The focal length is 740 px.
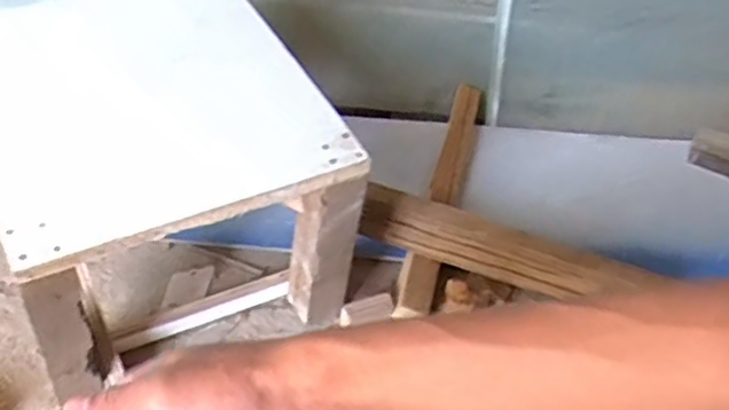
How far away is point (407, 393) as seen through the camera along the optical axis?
0.366m

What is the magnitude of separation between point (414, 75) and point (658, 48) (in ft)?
1.130

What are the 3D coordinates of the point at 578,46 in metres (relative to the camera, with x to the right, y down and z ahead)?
(0.280, -0.209, 1.006)

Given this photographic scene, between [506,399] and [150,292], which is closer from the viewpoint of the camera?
[506,399]

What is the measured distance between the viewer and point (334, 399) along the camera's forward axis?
14.57 inches

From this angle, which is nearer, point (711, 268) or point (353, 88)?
point (711, 268)

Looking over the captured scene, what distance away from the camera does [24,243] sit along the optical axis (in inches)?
18.85

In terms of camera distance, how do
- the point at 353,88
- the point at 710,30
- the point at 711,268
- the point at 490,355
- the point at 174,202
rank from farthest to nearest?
1. the point at 710,30
2. the point at 353,88
3. the point at 711,268
4. the point at 174,202
5. the point at 490,355

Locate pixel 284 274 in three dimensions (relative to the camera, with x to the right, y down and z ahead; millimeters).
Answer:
(-78, 68, 724)

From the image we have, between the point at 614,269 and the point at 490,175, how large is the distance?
20.0 cm

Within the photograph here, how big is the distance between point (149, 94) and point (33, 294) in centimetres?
25.1

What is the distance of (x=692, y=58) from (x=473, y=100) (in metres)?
0.388

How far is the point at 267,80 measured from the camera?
0.642 metres

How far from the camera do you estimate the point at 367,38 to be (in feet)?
3.067

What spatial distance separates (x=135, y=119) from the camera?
0.674 m

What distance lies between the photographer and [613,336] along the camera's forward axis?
1.099 feet

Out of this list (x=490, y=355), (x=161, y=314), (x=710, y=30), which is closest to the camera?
(x=490, y=355)

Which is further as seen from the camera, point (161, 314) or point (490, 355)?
point (161, 314)

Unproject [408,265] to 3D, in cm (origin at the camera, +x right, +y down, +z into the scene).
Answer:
(4.4, 6.1, 75.7)

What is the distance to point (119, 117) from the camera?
0.682 metres

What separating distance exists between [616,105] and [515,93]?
0.493 ft

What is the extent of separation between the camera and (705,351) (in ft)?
1.048

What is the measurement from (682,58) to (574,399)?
0.858 m
